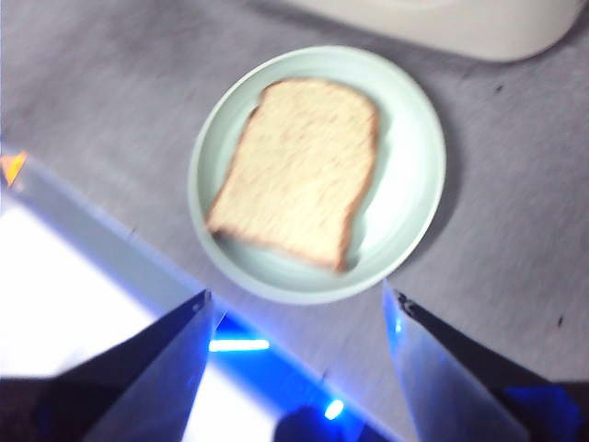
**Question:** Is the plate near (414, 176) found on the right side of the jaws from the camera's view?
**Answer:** yes

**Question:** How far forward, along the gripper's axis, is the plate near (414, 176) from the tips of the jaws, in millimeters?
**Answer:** 177

